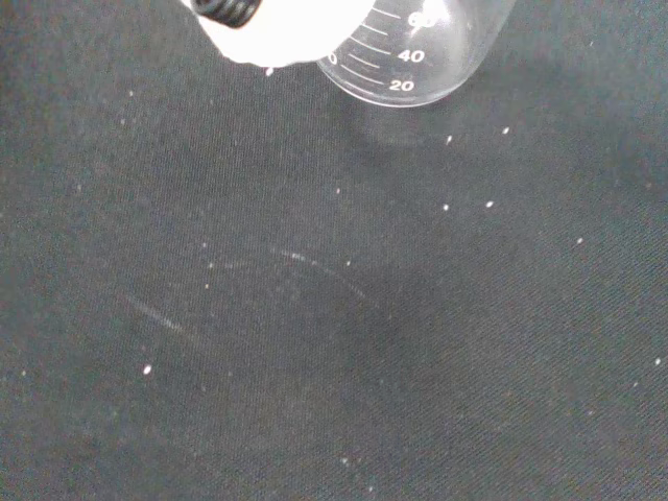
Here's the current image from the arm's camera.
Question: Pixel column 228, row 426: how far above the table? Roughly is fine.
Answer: Approx. 0 mm

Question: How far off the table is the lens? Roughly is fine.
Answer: Approx. 150 mm

